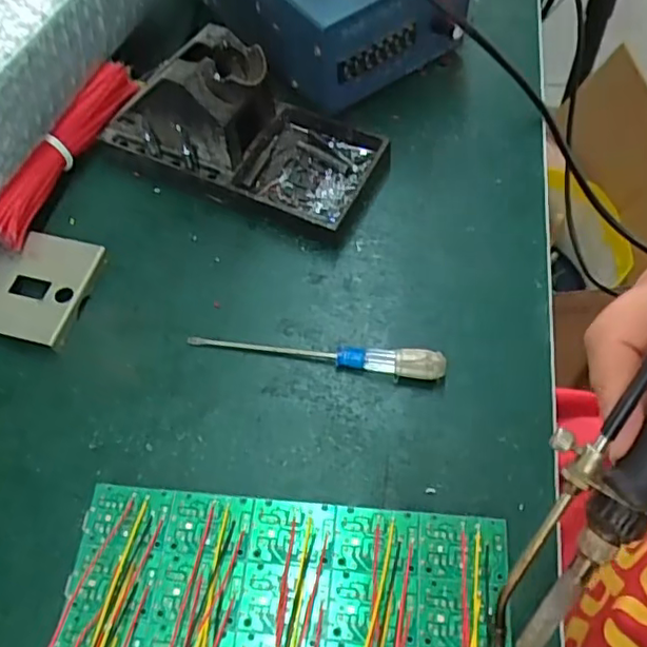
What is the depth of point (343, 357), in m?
0.304
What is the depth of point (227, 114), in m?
0.319
